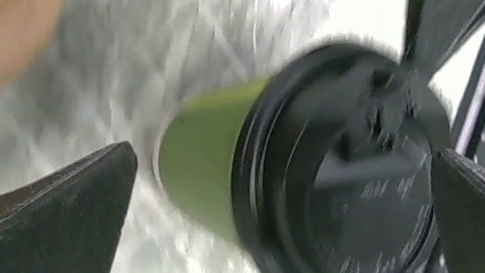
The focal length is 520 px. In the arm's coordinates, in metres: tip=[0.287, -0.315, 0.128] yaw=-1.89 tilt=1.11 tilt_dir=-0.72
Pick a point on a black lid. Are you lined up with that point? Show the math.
Black lid: pixel (342, 135)
Where the gripper would land if it went straight down: (276, 157)
Offset right in the picture ≈ 0.018 m
Offset up in the picture ≈ 0.007 m
Picture right, in the arm's axes = (cos(yaw), sin(yaw)) = (cos(-1.89), sin(-1.89)) = (-0.314, -0.949)
Picture up, in the arm's axes = (-sin(yaw), cos(yaw)) = (0.949, -0.314)
Move = offset right × picture right + offset up × picture up = 0.018 × (-0.314, -0.949) + 0.007 × (0.949, -0.314) = (0.001, -0.019) m
Target = tip + move = (0.287, -0.315) + (0.001, -0.019) = (0.288, -0.334) m
Length of the move = √(0.001² + (-0.019)²) = 0.019 m
Lined up (within 0.02 m)? 0.019 < 0.02, so yes
